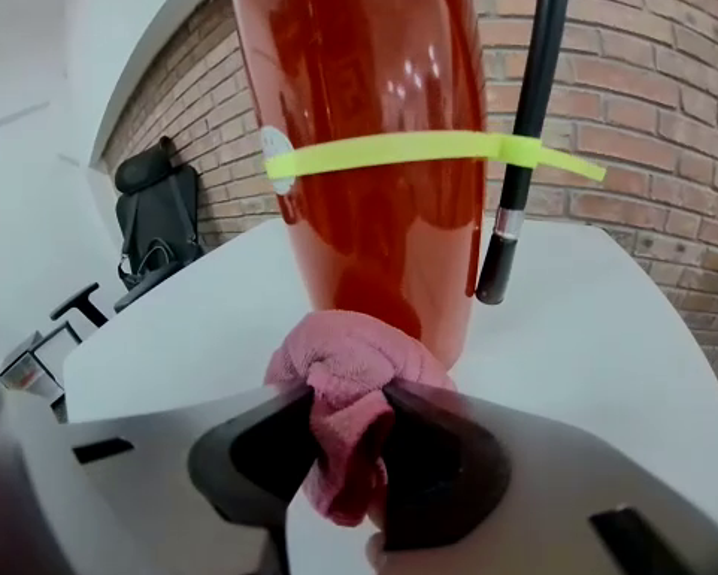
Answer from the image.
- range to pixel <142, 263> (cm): 70.2
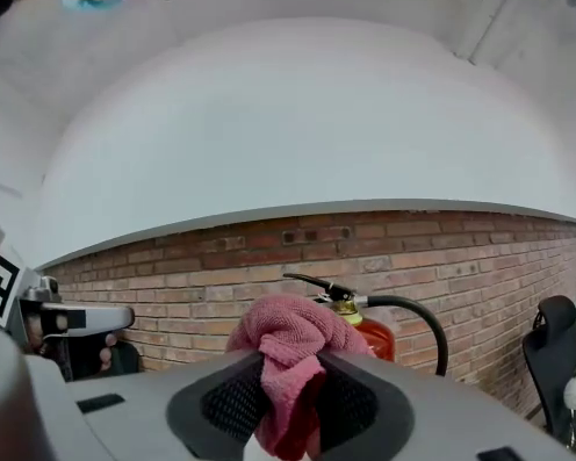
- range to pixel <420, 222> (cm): 56.6
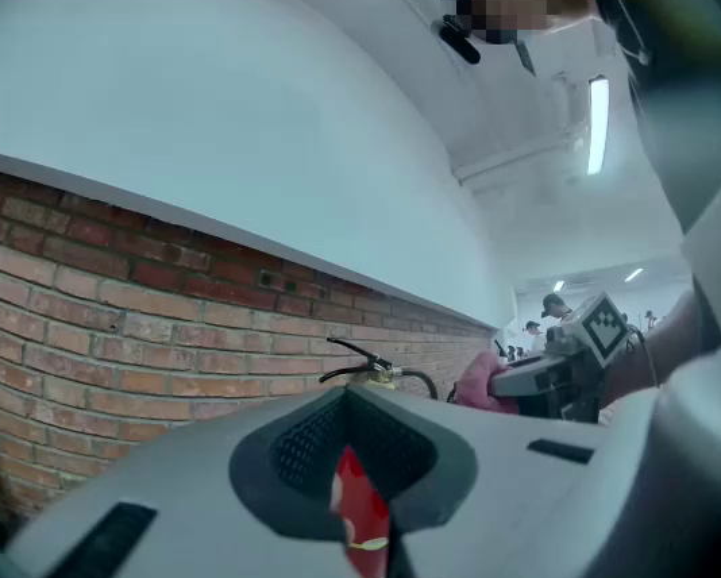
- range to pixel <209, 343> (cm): 39.9
